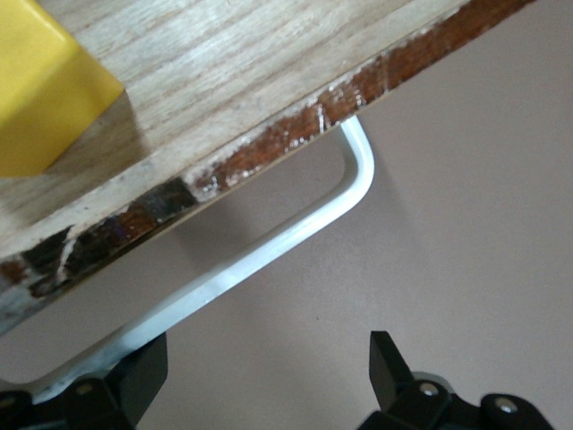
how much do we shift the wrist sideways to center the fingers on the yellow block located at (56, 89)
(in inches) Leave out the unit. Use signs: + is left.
+2.1
